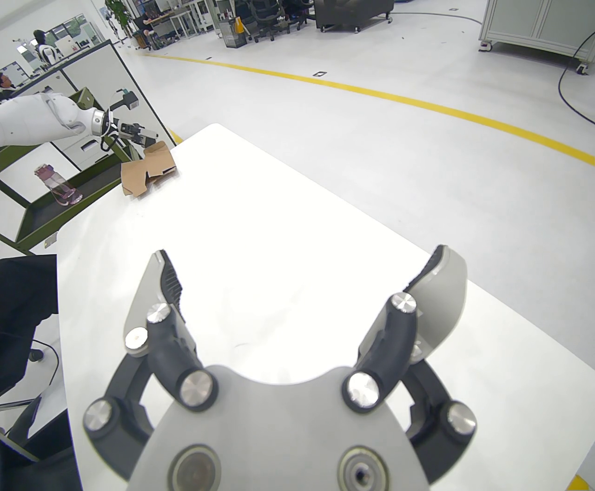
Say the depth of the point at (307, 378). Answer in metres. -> It's 0.278 metres away.
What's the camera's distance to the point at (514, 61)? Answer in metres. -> 1.799 metres.
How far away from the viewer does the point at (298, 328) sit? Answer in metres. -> Maybe 0.316 metres.
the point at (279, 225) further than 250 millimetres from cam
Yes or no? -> Yes
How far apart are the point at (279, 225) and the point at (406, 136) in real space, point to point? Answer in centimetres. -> They're about 144.4 centimetres apart.
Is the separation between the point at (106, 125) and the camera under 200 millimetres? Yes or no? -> No
